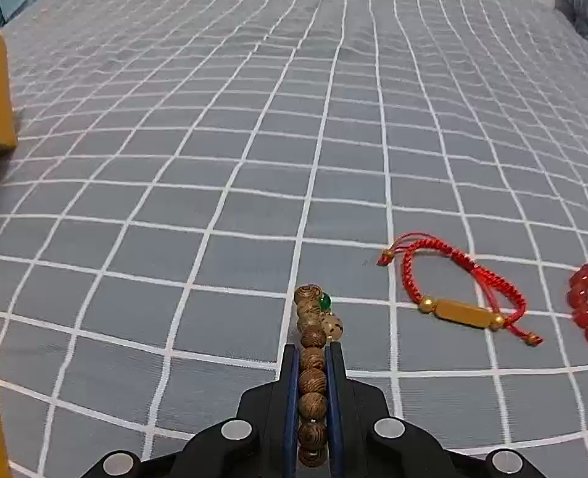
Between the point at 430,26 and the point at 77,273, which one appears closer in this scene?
the point at 77,273

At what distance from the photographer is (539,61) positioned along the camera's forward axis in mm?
533

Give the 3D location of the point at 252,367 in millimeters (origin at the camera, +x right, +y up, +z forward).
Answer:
(-18, -54, 155)

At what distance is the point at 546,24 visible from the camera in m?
0.646

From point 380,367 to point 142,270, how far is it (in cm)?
12.8

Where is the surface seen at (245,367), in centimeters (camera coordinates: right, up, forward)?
(-2.1, -5.4, 15.4)

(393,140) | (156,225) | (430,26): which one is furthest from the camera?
(430,26)

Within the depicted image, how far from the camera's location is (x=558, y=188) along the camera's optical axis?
0.267 meters

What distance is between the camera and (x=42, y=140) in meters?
0.288

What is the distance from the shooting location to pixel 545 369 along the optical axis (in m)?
0.153

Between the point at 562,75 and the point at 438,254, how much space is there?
58.1 cm

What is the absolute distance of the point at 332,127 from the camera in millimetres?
299

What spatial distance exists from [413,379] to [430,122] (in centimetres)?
24.9

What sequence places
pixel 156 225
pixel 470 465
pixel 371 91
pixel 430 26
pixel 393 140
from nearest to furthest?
pixel 470 465, pixel 156 225, pixel 393 140, pixel 371 91, pixel 430 26

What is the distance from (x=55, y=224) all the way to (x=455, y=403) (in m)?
0.246

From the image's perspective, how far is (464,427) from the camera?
135 millimetres

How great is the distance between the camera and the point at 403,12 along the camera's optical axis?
1.965ft

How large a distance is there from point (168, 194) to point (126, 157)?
0.212 feet

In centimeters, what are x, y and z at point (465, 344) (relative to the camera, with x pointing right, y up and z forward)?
(8.2, -4.9, 16.4)

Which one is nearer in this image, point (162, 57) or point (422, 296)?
point (422, 296)

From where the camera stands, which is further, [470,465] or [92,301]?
[92,301]

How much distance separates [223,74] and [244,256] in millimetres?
259

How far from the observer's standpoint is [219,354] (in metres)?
0.158
